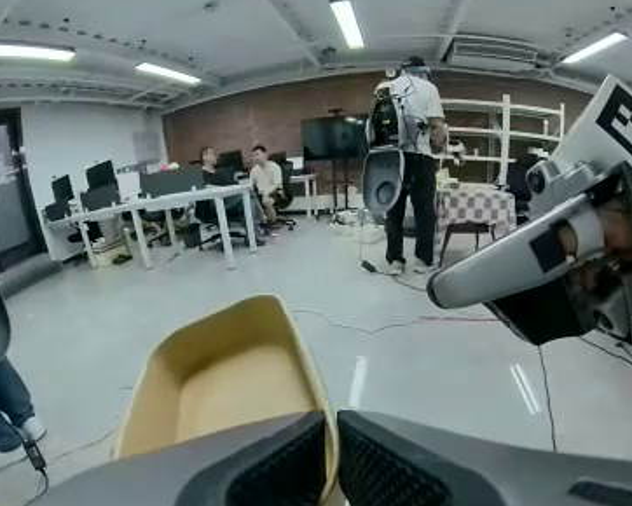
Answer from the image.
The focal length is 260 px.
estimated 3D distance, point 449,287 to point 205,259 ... 3.0 m
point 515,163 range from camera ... 3.2 m
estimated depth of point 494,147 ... 3.6 m
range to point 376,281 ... 2.0 m
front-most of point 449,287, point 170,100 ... point 449,287
